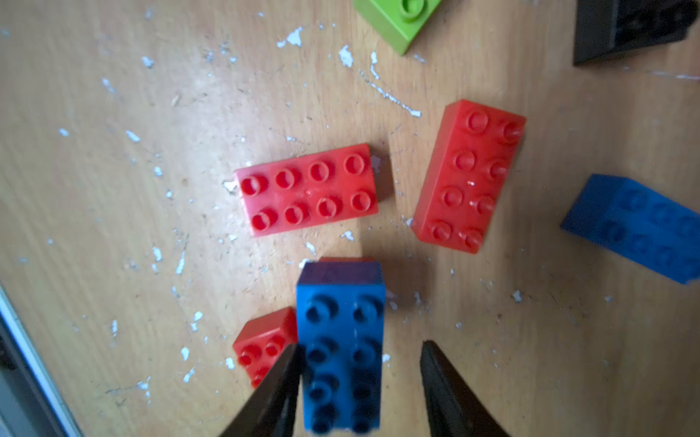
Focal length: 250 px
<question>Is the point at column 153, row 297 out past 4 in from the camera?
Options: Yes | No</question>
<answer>Yes</answer>
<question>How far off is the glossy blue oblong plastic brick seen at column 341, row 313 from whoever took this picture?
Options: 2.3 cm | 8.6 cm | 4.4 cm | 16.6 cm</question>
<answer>8.6 cm</answer>
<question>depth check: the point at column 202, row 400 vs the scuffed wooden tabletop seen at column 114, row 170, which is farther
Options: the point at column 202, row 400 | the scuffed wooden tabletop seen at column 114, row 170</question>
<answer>the point at column 202, row 400</answer>
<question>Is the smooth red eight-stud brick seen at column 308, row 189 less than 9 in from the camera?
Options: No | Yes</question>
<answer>Yes</answer>
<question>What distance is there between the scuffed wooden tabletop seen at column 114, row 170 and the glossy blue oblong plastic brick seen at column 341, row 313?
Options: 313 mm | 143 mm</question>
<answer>143 mm</answer>
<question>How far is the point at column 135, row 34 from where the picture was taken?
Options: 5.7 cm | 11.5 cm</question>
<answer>11.5 cm</answer>
